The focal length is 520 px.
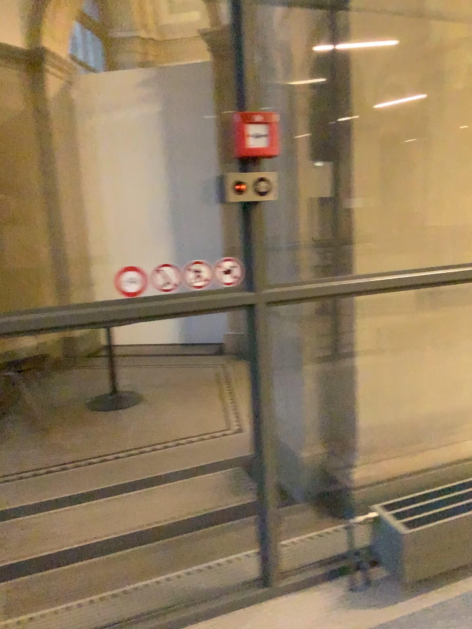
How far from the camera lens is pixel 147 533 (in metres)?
2.27

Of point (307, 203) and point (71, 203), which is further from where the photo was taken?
point (307, 203)

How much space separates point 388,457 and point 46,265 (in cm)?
190

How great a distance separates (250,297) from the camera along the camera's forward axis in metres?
1.81

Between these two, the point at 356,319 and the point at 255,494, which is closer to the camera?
the point at 255,494

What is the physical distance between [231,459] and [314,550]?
578mm

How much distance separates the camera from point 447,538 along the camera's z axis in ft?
6.36

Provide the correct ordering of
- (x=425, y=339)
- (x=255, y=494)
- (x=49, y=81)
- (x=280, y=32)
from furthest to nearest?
1. (x=425, y=339)
2. (x=280, y=32)
3. (x=255, y=494)
4. (x=49, y=81)

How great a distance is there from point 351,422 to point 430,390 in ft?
1.58

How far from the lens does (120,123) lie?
1595 millimetres

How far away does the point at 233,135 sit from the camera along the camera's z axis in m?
1.66

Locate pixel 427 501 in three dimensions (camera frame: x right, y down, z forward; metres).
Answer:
(0.75, 0.75, 2.02)

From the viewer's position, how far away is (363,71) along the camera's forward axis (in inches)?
90.5

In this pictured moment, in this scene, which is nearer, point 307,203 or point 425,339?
point 307,203

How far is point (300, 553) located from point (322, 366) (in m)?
0.84

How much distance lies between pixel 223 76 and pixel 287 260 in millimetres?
1009

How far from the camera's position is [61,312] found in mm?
1575

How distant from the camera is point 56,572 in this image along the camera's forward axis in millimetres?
2146

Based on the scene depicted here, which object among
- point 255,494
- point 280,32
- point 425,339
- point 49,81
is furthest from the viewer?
point 425,339

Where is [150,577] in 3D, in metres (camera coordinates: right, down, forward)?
(-0.34, 1.08, 2.08)

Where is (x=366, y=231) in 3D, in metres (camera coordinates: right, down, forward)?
(0.61, -0.36, 2.43)

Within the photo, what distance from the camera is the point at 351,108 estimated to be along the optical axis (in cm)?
229

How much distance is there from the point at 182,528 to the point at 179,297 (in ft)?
3.56
